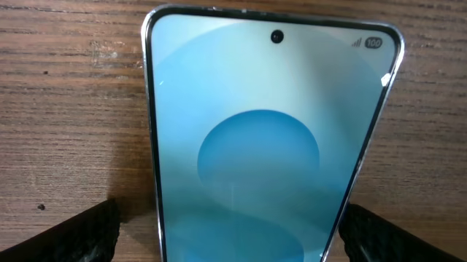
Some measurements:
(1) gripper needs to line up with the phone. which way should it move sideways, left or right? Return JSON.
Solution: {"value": "right"}
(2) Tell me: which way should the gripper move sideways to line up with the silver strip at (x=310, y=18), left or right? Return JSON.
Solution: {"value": "right"}
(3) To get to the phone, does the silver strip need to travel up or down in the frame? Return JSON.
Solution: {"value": "down"}
